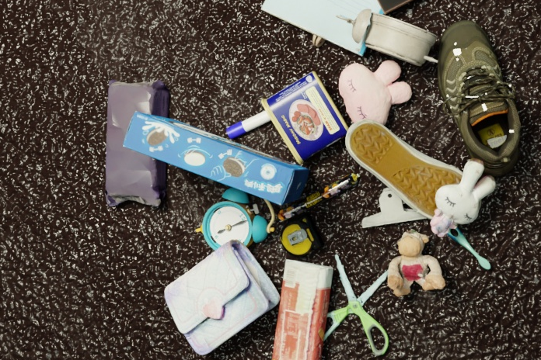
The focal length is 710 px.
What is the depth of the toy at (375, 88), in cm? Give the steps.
Edge pixels: (338, 92), (412, 92)
Real size parallel to the image plane ≈ 11.3 cm
Apparent size = 412 - 338 = 74 px
Depth = focal length * real size / apparent size = 710 * 11.3 / 74 = 108.4 cm
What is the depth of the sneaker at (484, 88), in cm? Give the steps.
Edge pixels: (447, 28), (510, 169)
Real size parallel to the image plane ≈ 22.3 cm
Apparent size = sqrt((510 - 447)^2 + (169 - 28)^2) = 154 px
Depth = focal length * real size / apparent size = 710 * 22.3 / 154 = 102.8 cm
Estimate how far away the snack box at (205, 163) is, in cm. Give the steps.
Edge pixels: (128, 126), (303, 190)
Real size parallel to the image plane ≈ 27.4 cm
Apparent size = sqrt((303 - 128)^2 + (190 - 126)^2) = 186 px
Depth = focal length * real size / apparent size = 710 * 27.4 / 186 = 104.6 cm
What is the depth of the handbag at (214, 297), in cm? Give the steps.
Edge pixels: (176, 326), (261, 266)
Real size parallel to the image plane ≈ 16.2 cm
Apparent size = sqrt((261 - 176)^2 + (326 - 266)^2) = 104 px
Depth = focal length * real size / apparent size = 710 * 16.2 / 104 = 110.6 cm
